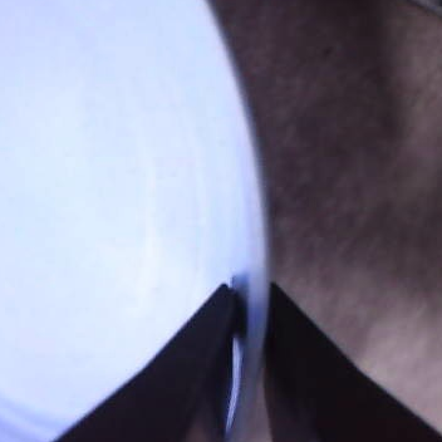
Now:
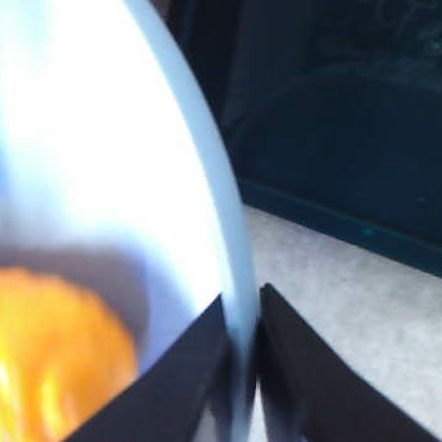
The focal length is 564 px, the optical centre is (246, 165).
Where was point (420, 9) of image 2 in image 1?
out of view
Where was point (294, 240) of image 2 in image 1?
out of view
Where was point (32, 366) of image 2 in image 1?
out of view
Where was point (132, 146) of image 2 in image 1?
out of view
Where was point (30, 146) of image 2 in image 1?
out of view
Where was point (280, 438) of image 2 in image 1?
on the gripper
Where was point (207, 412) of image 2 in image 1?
on the gripper
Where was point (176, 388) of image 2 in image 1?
on the gripper
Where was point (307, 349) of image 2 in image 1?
on the gripper
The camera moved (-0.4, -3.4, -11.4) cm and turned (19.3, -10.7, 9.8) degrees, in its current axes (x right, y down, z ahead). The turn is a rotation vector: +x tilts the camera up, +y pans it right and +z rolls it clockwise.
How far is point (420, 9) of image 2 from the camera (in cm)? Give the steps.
Match in image 1: out of view, so can't triangulate
Estimated depth ~ 21.5 cm
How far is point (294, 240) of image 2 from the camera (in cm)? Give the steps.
Match in image 1: out of view, so can't triangulate
Estimated depth ~ 24.8 cm
